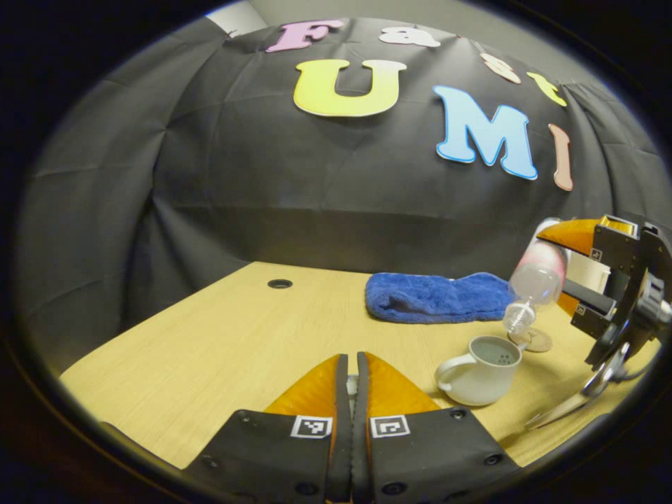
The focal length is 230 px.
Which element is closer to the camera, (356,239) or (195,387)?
(195,387)

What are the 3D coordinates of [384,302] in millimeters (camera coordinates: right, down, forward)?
(84, 101, 375)

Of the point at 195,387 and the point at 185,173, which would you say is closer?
the point at 195,387

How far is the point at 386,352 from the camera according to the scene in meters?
0.273

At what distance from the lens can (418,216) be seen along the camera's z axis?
0.576 m

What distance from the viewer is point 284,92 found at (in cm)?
50.3

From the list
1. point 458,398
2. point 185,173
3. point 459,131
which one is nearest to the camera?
point 458,398

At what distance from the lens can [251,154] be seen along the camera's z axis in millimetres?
552

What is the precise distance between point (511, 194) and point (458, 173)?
20.2 centimetres

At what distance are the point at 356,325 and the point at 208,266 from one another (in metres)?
0.539

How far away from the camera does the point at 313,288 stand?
50.1 centimetres

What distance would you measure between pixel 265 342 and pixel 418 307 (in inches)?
10.44

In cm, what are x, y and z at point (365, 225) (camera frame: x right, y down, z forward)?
(7.8, -8.3, 59.7)

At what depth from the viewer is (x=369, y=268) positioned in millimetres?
628

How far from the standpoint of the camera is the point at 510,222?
54.1cm

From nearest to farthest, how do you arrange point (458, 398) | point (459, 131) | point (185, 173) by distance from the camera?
point (458, 398)
point (459, 131)
point (185, 173)

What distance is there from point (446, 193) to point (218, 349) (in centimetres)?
65.0

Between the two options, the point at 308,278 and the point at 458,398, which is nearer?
the point at 458,398

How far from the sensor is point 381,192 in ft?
1.872

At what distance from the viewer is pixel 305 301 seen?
431mm

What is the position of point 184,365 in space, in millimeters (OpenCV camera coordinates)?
(-187, 153, 191)

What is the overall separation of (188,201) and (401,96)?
741 millimetres

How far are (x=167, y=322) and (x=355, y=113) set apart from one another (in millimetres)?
694
